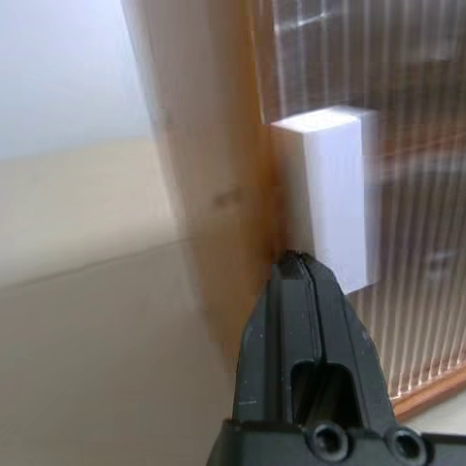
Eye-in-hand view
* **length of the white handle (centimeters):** 5.3
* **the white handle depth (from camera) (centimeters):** 9.7
